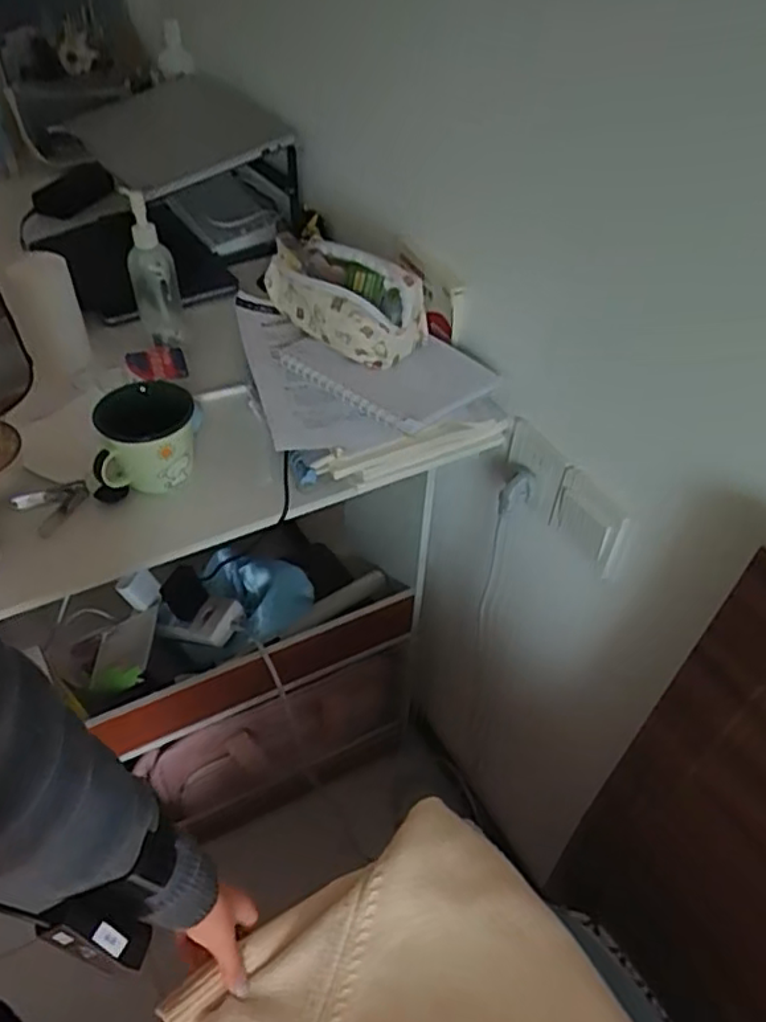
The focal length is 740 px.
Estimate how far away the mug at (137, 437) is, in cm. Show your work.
Opposite edges: (145, 381), (145, 494)
True span ≈ 11.5 cm
Apparent span = 494 - 381 = 113 px
Depth = focal length × true span / apparent span = 740 × 11.5 / 113 = 75.3 cm
